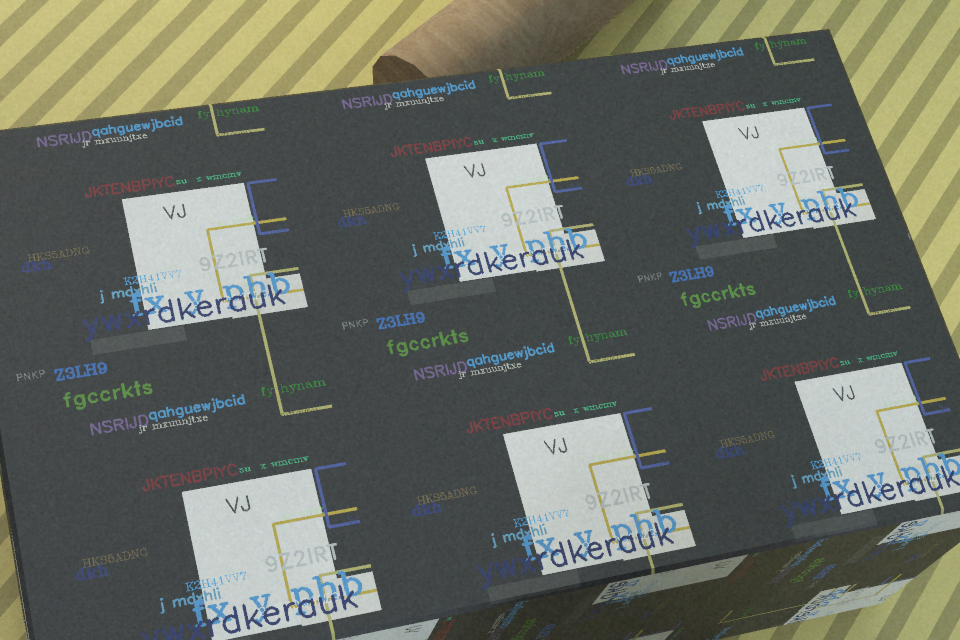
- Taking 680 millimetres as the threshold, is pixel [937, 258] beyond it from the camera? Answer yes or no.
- No.
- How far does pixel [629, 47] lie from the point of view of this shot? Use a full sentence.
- In camera coordinates, pixel [629, 47] has a depth of 413 millimetres.
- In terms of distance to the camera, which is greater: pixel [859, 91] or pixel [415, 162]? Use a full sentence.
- As for pixel [859, 91] and pixel [415, 162], the farther away is pixel [859, 91].
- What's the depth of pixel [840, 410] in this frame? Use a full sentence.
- The camera depth at pixel [840, 410] is 309 millimetres.
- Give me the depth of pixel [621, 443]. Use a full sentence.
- The range from the camera to pixel [621, 443] is 299 millimetres.
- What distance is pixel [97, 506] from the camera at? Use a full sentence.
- From the lens, pixel [97, 506] is about 278 millimetres away.
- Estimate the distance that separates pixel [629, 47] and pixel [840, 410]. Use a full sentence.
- Pixel [629, 47] and pixel [840, 410] sit about 132 millimetres from each other.
